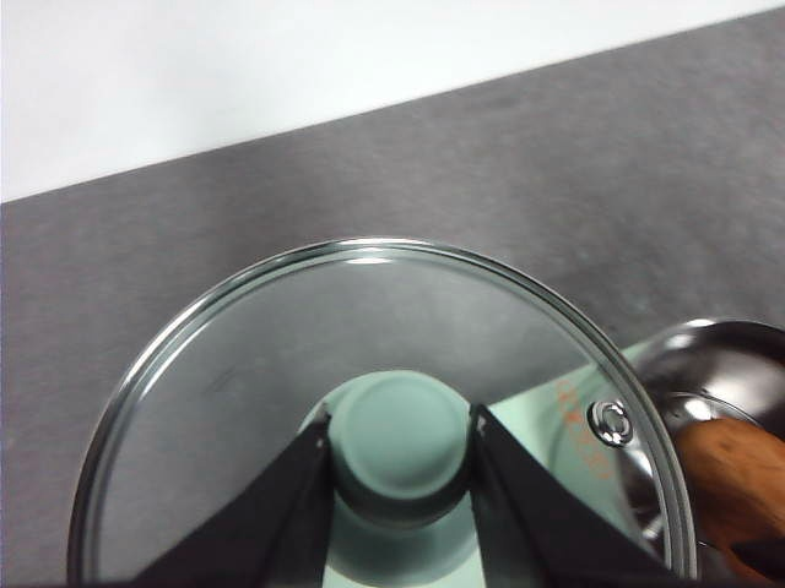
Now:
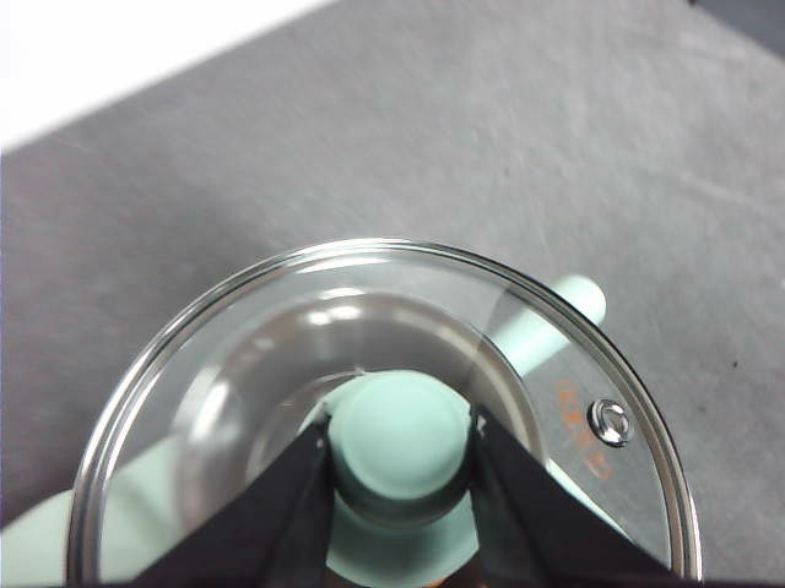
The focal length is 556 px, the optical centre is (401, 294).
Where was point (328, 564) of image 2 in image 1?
moved
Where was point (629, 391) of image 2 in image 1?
moved
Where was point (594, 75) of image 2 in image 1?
out of view
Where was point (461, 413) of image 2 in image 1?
moved
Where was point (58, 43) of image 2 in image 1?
[448, 35]
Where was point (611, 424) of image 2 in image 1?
moved
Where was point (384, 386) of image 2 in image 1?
moved
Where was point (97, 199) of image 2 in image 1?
[438, 175]
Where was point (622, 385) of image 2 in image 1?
moved
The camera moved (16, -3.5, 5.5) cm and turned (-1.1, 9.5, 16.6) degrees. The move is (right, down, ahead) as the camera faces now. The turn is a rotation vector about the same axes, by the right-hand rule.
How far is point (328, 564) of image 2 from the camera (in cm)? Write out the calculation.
In image 1: it moved, so can't triangulate
Depth by eye ≈ 11.5 cm
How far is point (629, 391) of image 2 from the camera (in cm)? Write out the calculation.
In image 1: it moved, so can't triangulate
Depth by eye ≈ 16.2 cm
